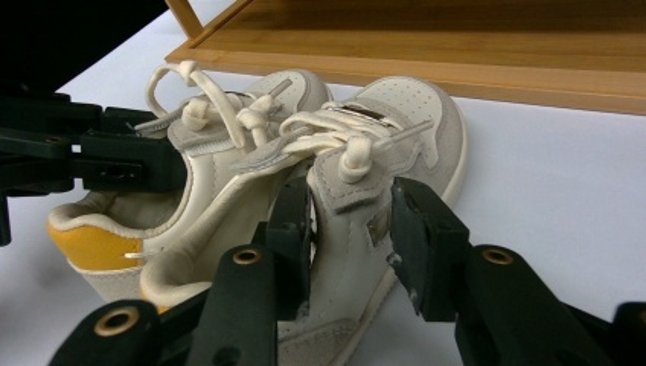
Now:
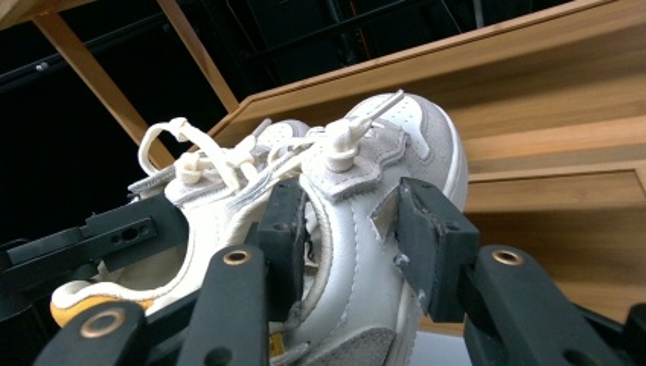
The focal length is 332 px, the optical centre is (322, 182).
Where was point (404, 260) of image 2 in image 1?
moved
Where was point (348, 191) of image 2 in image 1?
moved
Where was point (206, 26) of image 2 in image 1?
out of view
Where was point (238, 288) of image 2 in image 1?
on the gripper
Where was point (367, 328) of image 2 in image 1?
moved
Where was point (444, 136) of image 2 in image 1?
moved
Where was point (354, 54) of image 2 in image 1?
out of view
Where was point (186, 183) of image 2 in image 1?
moved
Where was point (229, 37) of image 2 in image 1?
out of view
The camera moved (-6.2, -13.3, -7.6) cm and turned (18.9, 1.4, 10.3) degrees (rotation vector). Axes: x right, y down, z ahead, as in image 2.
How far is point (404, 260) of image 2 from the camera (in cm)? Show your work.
Match in image 1: it moved, so can't triangulate
Estimated depth ≈ 9.2 cm
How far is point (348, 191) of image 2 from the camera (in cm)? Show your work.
Match in image 1: it moved, so can't triangulate
Estimated depth ≈ 9.6 cm
